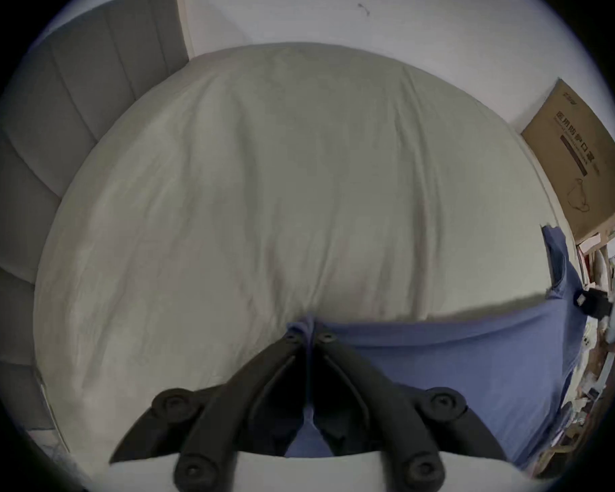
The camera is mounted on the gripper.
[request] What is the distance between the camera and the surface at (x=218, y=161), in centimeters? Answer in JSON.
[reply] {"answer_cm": 14.6}
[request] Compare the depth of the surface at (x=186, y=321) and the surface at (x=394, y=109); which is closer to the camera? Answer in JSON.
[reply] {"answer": "surface at (x=186, y=321)"}
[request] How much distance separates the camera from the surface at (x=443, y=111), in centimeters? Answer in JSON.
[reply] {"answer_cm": 23.4}
